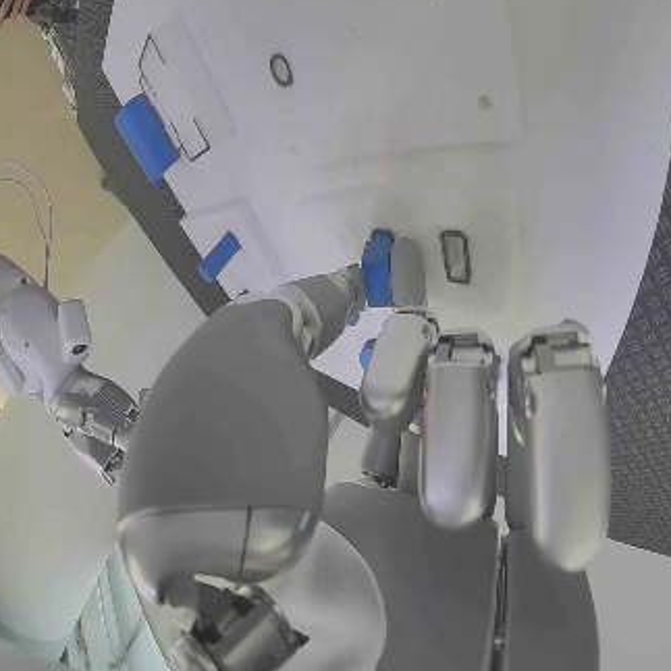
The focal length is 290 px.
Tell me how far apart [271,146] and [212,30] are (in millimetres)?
60

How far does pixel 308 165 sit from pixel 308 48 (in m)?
0.048

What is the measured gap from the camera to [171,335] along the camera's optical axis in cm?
130.2

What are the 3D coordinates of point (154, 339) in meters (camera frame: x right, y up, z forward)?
(-0.902, -0.021, 1.251)

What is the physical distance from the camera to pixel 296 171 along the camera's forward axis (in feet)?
0.456

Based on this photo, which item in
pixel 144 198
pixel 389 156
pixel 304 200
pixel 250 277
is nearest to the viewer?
pixel 389 156

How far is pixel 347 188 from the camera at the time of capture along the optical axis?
125 mm

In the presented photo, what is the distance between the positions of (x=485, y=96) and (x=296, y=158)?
3.61 inches

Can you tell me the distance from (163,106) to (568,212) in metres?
0.225

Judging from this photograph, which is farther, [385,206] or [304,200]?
[304,200]

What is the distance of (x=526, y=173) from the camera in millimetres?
74

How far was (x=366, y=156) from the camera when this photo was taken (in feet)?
0.348

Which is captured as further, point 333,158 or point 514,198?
point 333,158

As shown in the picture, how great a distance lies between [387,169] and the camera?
10.6cm

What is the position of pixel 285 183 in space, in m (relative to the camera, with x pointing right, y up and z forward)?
(-0.029, 0.070, 0.153)

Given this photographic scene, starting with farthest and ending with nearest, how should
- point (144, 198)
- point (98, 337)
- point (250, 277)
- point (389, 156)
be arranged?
point (98, 337) > point (144, 198) > point (250, 277) > point (389, 156)

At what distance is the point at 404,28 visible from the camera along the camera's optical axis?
0.063 meters

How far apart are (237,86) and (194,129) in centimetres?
3.8

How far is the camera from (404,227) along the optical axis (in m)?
0.119

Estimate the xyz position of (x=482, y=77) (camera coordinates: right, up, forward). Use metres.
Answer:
(0.041, 0.059, 0.060)

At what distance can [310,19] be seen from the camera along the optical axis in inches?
2.97

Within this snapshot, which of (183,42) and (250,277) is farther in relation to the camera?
(250,277)

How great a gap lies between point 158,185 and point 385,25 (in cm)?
33.5
